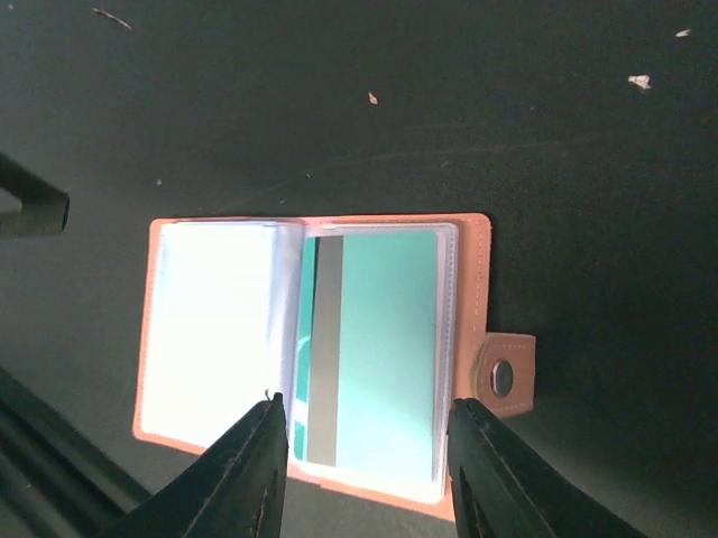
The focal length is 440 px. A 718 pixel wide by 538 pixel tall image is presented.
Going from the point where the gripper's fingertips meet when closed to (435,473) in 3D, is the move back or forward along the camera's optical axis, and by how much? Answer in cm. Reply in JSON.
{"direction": "forward", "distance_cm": 4.9}

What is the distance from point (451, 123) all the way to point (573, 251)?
6.4 centimetres

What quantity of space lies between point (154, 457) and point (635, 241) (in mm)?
218

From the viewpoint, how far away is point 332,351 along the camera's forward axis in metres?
0.164

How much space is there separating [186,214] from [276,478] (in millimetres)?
159

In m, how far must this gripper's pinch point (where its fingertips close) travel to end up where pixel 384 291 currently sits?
0.069

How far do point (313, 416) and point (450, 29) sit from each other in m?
0.157

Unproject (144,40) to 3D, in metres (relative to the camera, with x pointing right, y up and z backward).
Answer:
(-0.117, 0.127, -0.241)

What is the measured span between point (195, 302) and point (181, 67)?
0.413 feet

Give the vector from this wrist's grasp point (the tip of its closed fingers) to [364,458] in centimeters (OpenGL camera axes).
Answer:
(0.1, -3.3, -5.9)

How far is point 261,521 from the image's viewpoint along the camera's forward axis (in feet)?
0.260

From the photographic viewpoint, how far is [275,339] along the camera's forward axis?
0.174m

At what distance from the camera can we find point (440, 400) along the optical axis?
0.480 feet

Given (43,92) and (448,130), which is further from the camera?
(43,92)

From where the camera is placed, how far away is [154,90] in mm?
233

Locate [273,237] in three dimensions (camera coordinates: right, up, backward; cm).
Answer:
(-3.3, 1.4, -17.9)

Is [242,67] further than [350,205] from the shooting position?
Yes

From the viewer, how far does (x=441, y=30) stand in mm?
170

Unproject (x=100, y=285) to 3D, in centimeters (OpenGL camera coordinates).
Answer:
(-13.6, -0.8, -23.3)

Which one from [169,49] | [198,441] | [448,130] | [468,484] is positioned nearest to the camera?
[468,484]

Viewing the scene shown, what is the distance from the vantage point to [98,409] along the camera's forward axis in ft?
0.736

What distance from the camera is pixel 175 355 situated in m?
0.195

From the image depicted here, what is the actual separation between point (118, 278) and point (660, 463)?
0.242m

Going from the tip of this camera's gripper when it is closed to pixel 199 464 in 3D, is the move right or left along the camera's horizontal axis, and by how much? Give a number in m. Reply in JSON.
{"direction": "left", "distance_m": 0.026}

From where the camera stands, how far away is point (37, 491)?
0.234 metres

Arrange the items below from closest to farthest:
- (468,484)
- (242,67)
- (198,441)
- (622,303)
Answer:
(468,484)
(622,303)
(198,441)
(242,67)

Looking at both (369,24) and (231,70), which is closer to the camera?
(369,24)
